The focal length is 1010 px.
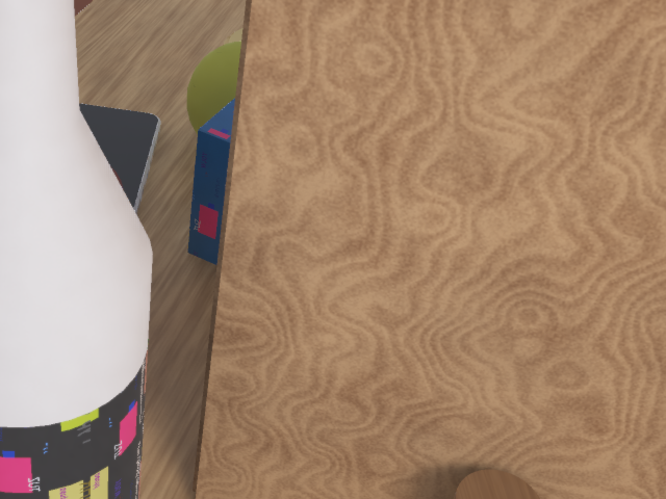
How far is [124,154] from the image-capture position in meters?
0.654

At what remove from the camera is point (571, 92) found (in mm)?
304

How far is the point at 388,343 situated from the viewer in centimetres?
38.1

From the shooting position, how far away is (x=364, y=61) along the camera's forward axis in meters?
0.311

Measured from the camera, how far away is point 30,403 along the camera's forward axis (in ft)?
0.973

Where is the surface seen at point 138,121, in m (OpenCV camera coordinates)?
(-0.132, -0.087, 0.686)

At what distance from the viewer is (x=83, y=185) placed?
278mm

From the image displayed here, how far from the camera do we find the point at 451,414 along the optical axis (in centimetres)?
39.9

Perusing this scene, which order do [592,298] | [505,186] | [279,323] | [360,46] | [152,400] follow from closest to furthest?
[360,46] < [505,186] < [592,298] < [279,323] < [152,400]

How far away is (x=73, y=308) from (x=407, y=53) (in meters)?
0.124

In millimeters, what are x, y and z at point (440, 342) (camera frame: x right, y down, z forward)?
(40, 35, 376)

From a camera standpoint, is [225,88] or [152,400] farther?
[225,88]

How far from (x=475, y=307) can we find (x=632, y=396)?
0.231 ft

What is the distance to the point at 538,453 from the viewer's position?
40.4cm

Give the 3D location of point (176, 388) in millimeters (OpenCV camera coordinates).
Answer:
(-81, 72, 521)

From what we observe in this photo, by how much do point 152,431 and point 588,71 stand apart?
0.294 meters

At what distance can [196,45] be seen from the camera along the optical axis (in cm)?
79.2

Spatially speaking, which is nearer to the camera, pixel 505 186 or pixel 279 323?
pixel 505 186

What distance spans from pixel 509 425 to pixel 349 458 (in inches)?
2.83

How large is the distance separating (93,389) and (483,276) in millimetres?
138

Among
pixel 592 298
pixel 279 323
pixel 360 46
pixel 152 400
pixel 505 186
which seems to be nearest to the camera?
pixel 360 46

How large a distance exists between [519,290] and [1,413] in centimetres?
17.6

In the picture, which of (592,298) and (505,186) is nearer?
(505,186)
